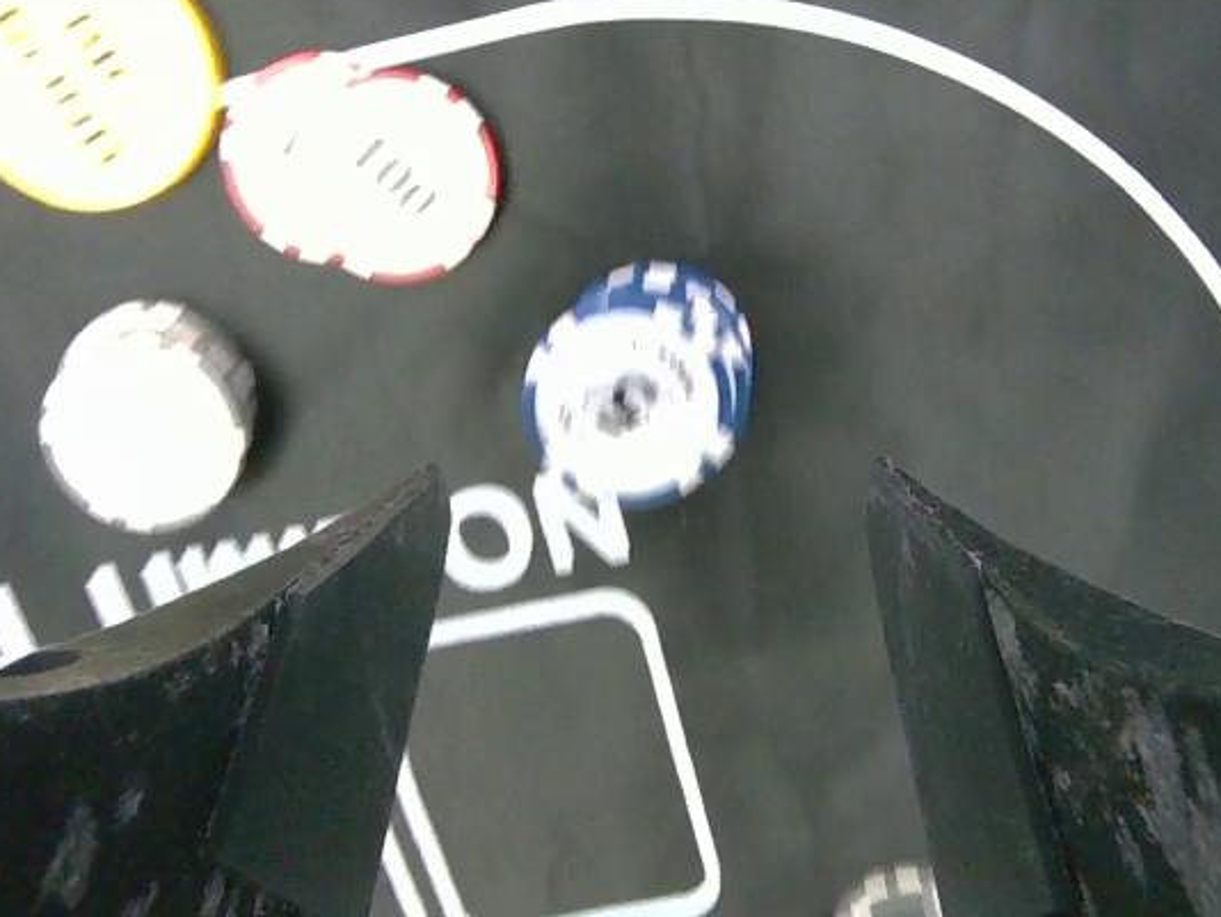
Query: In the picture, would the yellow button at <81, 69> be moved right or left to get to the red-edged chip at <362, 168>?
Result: right
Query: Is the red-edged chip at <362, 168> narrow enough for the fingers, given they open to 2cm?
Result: no
